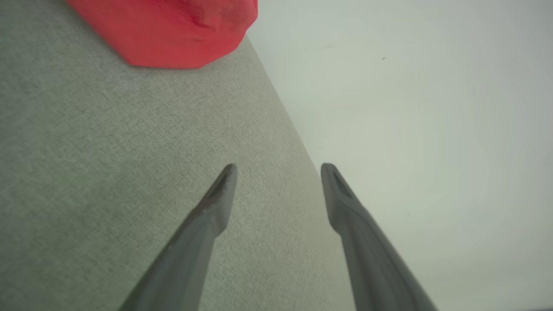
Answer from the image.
- range to the spot at <464, 126>: 57.6 cm
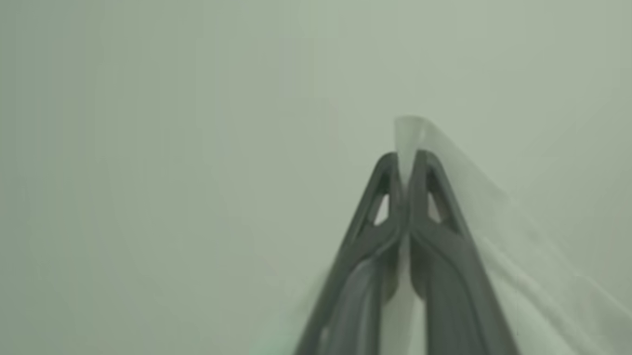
- range to the spot at <179, 75>: 38.7 cm
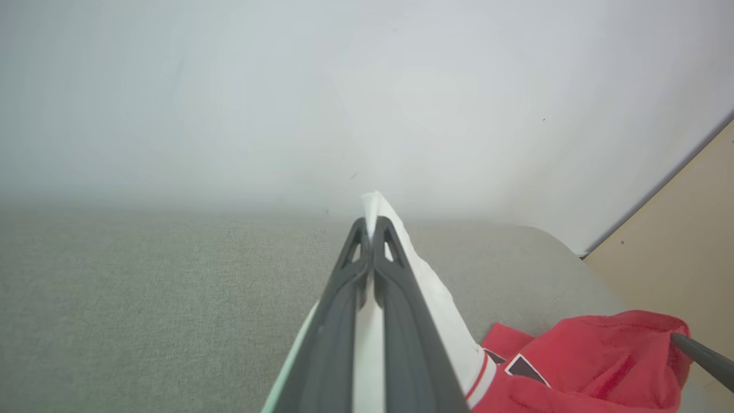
- range to the spot at <272, 78>: 37.3 cm
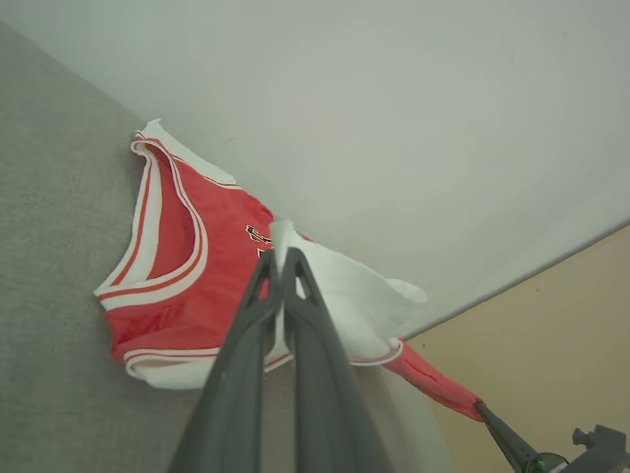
- range to the spot at <315, 153>: 66.9 cm
